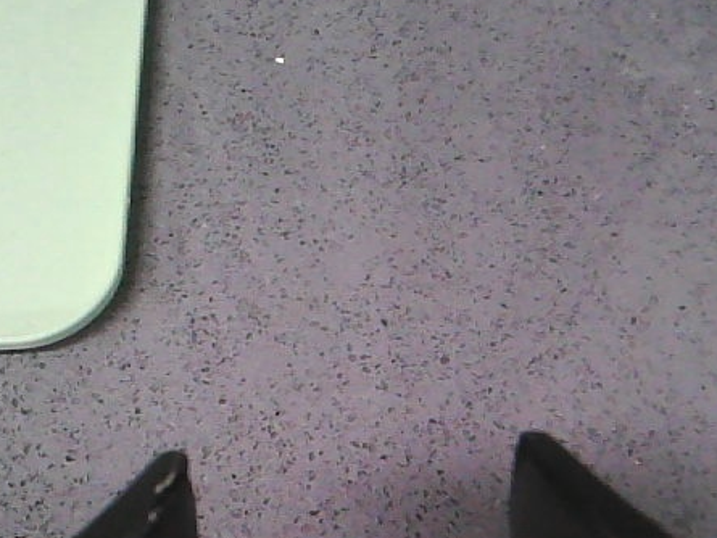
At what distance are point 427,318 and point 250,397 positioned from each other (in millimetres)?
73

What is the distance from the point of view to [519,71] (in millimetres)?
367

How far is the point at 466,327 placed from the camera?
30.1cm

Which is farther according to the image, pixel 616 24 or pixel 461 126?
pixel 616 24

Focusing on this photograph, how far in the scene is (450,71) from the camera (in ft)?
1.20

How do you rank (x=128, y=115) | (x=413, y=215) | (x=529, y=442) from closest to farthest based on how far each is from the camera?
1. (x=529, y=442)
2. (x=413, y=215)
3. (x=128, y=115)

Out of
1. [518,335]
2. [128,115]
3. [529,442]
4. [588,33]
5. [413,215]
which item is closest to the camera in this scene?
[529,442]

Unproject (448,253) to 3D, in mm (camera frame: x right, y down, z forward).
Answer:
(36, -6, 318)

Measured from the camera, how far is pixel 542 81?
0.36 metres

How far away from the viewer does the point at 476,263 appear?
31.5 centimetres

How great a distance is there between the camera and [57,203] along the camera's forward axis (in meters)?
0.33

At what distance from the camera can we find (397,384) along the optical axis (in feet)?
0.95

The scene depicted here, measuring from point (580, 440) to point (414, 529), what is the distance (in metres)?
0.07

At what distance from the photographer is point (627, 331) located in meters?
0.30

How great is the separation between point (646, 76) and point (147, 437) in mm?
266

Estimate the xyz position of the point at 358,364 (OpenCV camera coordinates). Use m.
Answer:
(0.000, 0.036, 0.294)

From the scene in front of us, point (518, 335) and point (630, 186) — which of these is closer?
point (518, 335)

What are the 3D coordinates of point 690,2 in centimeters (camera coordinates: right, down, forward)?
(15.8, -12.7, 38.8)

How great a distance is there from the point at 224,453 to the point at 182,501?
0.18m

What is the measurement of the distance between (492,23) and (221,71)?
130 millimetres

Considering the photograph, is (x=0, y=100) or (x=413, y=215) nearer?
(x=413, y=215)

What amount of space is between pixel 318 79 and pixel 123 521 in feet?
0.98

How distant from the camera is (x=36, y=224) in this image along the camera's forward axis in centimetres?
32.2
